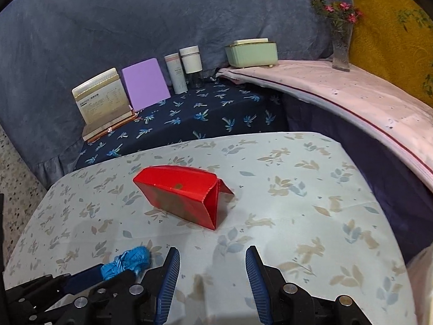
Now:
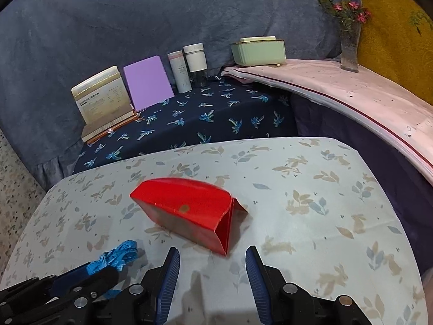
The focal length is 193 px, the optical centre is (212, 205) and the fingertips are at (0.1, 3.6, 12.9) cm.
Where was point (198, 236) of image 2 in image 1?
[191, 214]
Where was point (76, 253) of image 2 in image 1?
[81, 237]
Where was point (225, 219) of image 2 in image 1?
[212, 195]
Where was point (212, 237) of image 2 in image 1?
[201, 210]
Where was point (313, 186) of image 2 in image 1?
[293, 173]
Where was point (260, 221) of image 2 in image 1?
[244, 202]
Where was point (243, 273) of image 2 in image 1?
[230, 244]
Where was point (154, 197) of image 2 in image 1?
[153, 180]
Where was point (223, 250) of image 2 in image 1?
[212, 226]
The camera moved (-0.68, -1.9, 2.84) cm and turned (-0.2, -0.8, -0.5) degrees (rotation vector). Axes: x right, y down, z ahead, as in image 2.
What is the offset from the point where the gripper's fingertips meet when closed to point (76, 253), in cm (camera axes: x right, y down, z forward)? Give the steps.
Match in image 1: (81, 237)
Lens distortion: too large to triangulate
Depth ≈ 19.7 cm
Right of the camera ≈ -17.5 cm
Down from the camera ≈ 6.1 cm
From the fingertips = (right, down, depth) - fingertips = (-17.5, 6.1, 19.7) - (0.1, 3.6, 12.9) = (-17.6, 2.5, 6.8) cm
Between the fingers? no
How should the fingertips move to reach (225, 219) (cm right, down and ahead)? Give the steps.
Match in image 1: (212, 195)
Lens distortion: small
With the camera's turn undone = (212, 195) rotated by (0.2, 0.8, 0.5) degrees = (215, 194)
Shift in y = 194 - 219 = -25 px
Pixels from centre = 194 - 205 = -11 px
Depth = (focal length * move down - pixels from centre * move ahead) / shift = (193 * (-1.9) - (-11) * 2.84) / (-25) = (-366.7 - (-31.24)) / (-25) = -335.46 / (-25) = 13.4 cm
Right of the camera = (x - centre x) * depth / focal length = (225 - 212) * 13.4 / 193 = 0.9 cm
Down from the camera = (y - centre y) * depth / focal length = (219 - 205) * 13.4 / 193 = 1.0 cm
From the fingertips = (right, down, depth) - fingertips = (0.9, 1.0, 13.4) - (0.1, 3.6, 12.9) = (0.8, -2.6, 0.5) cm
Between the fingers? no
